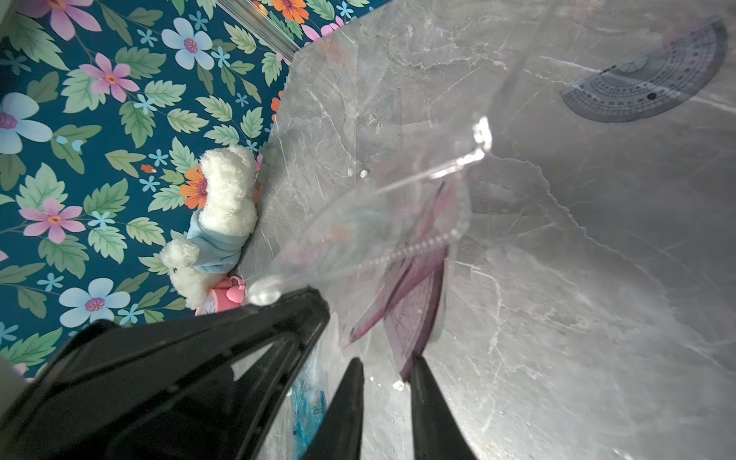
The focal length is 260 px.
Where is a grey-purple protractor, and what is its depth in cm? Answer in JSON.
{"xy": [644, 79], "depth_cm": 20.4}
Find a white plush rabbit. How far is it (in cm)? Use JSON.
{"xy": [216, 222], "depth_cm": 46.7}
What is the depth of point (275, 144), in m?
0.585
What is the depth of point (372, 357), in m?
0.296
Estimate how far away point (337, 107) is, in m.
0.464
